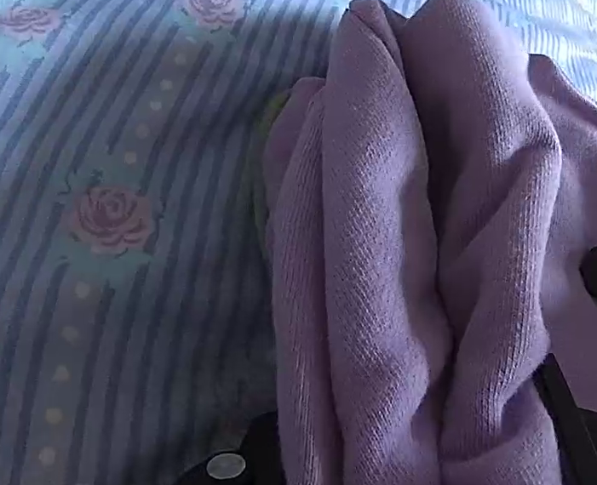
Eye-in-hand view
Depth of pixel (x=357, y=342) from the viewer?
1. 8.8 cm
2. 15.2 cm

1

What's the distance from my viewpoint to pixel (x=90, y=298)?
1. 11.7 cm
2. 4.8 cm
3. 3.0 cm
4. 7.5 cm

1

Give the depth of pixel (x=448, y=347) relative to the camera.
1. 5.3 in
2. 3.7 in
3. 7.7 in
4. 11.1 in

2

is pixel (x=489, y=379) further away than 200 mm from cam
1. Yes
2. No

2

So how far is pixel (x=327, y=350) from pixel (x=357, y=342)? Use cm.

0.6 cm

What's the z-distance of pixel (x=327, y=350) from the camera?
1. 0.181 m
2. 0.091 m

2

